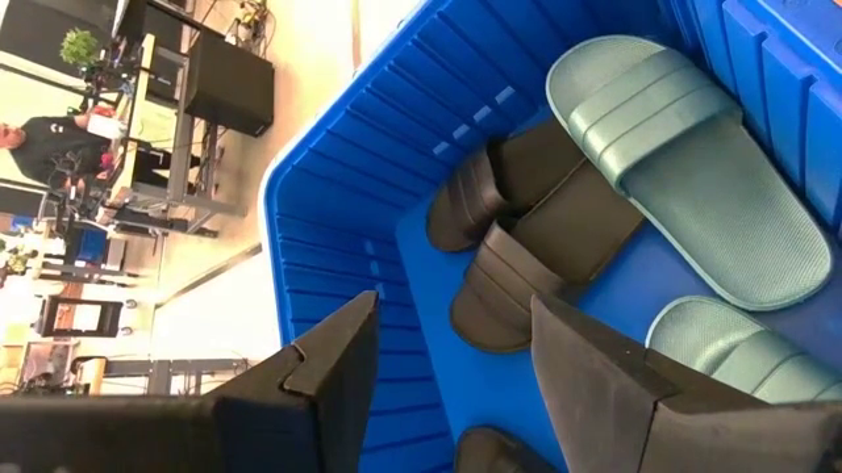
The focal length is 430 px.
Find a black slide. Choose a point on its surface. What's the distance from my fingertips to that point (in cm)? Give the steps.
Where the fingertips would meet: pixel (463, 315), depth: about 11.0 cm
Black slide: pixel (507, 176), depth: about 47.1 cm
Forward = object depth - fingertip depth = 47.1 - 11.0 = 36.1 cm
Right of the fingertips: about 8.1 cm
Down from the fingertips: about -9.0 cm
Distance = sqrt(forward^2 + right^2 + down^2) = sqrt(36.1^2 + 8.1^2 + (-9.0)^2) = 38.1 cm
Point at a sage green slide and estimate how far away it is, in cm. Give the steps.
Position in the image: (647, 116)
Opposite edges: (577, 46), (817, 289)
Size in pixels = sqrt((817 - 577)^2 + (289 - 46)^2) = 342 px
True size: about 26.2 cm
Distance = focal length * true size / size in pixels = 430 * 26.2 / 342 = 32.9 cm
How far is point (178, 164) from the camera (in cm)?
331.8
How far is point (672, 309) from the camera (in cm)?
34.5
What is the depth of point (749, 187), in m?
0.314
